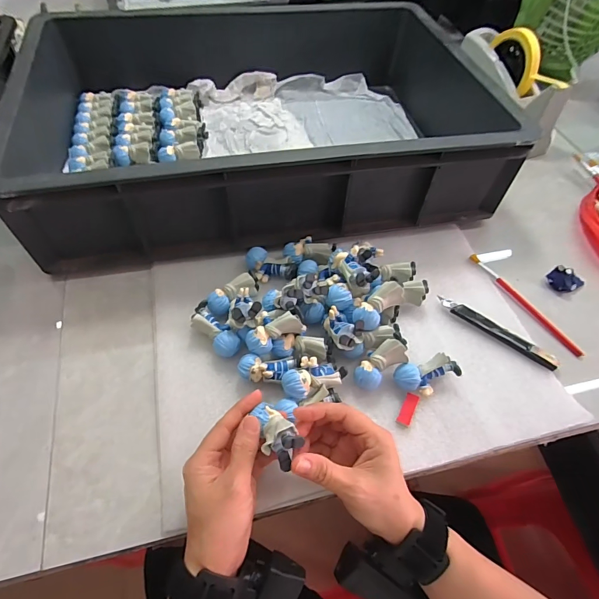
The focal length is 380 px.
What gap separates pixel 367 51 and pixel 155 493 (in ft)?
2.449

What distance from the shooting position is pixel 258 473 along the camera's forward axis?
31.1 centimetres

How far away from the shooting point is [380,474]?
0.271m

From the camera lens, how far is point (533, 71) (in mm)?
609

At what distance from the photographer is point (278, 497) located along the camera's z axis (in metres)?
0.311

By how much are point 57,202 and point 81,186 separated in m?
0.031

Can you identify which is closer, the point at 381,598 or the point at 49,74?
the point at 381,598

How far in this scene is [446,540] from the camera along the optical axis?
10.54 inches

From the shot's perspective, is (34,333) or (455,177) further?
(455,177)

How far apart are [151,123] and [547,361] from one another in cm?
61.9

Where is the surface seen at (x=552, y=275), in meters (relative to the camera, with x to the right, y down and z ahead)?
(0.311, -0.026, 0.472)

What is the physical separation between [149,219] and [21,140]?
14.5 centimetres

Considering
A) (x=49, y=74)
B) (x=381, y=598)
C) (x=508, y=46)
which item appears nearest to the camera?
(x=381, y=598)

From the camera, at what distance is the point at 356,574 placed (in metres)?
0.277

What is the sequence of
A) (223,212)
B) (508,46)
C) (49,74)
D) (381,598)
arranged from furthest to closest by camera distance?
1. (508,46)
2. (49,74)
3. (223,212)
4. (381,598)

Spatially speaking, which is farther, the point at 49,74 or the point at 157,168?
the point at 49,74

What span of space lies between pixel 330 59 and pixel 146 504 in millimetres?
730

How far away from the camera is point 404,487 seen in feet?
0.927

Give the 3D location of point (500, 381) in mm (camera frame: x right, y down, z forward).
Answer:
(210, 89, 386)

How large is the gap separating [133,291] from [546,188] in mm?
659

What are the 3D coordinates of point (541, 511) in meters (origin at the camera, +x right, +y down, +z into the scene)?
(0.515, 0.457, 0.757)

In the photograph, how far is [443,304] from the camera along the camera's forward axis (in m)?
0.439

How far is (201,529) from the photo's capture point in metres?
0.244
